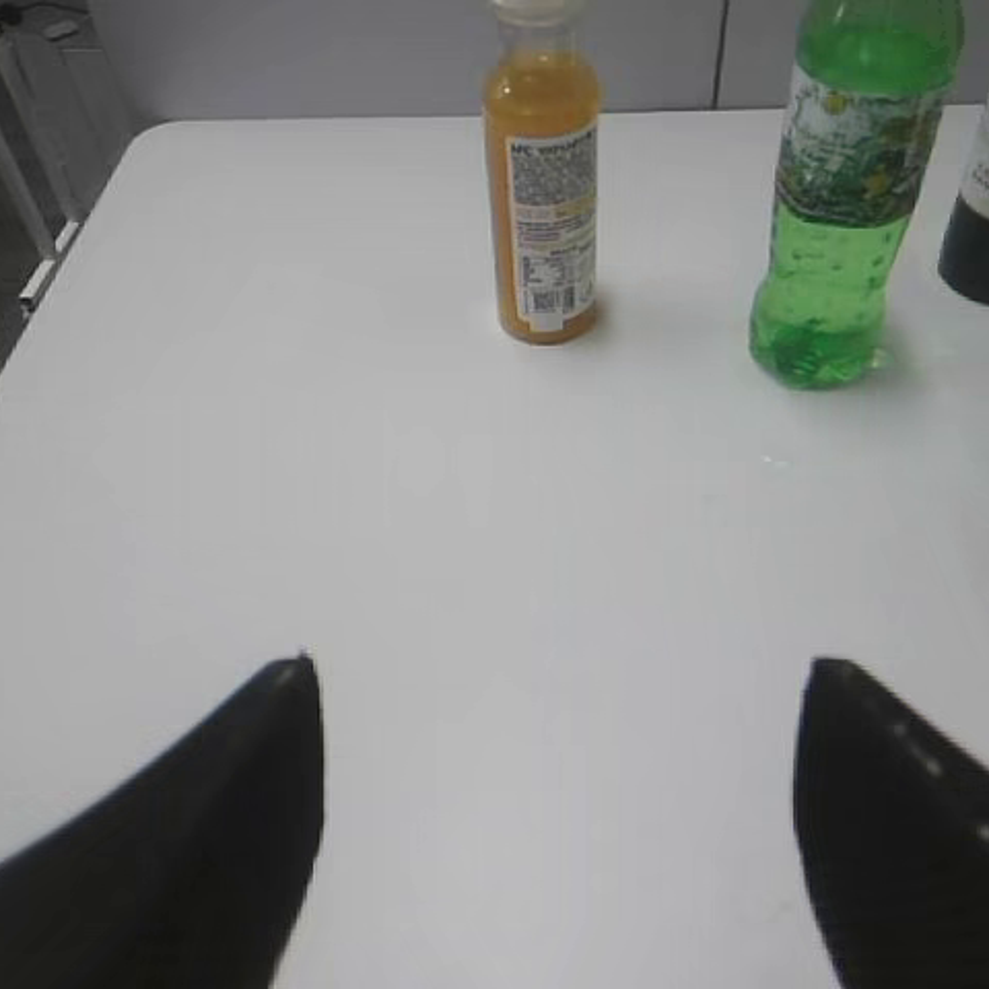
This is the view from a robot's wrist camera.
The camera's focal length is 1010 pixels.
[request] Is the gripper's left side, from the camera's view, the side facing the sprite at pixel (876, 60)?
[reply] No.
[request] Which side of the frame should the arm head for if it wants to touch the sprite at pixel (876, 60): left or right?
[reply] Right.
